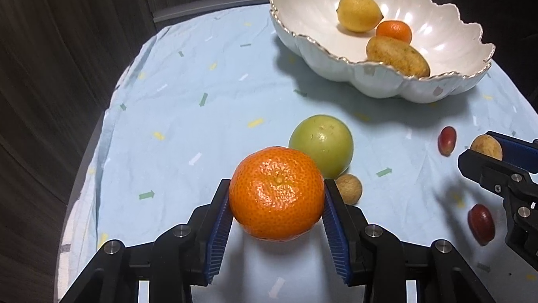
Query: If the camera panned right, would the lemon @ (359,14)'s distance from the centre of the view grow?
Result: No
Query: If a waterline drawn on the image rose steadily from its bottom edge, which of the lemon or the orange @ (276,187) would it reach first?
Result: The orange
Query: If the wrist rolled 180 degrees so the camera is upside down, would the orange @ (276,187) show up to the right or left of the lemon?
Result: Right
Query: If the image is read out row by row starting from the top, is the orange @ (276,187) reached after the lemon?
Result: Yes
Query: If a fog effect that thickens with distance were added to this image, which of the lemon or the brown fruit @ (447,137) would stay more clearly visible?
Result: The brown fruit
